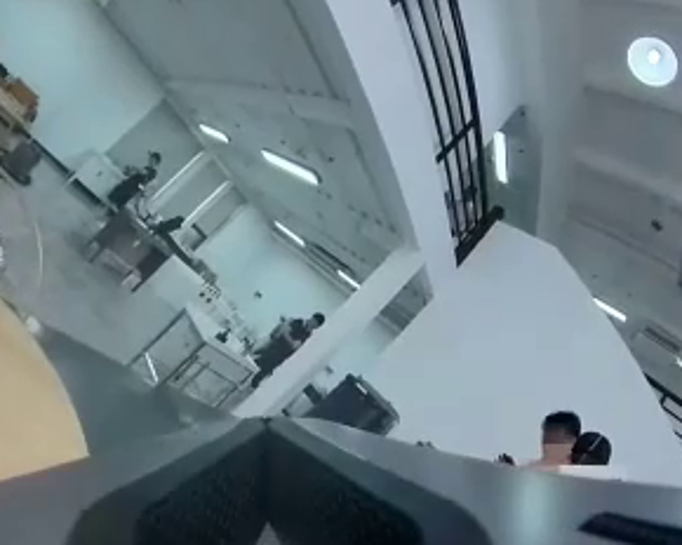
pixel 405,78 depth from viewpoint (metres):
2.18
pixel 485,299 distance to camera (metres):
3.46
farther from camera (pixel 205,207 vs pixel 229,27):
pixel 205,207
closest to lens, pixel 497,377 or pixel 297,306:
pixel 497,377
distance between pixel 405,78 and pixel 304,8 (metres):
0.85
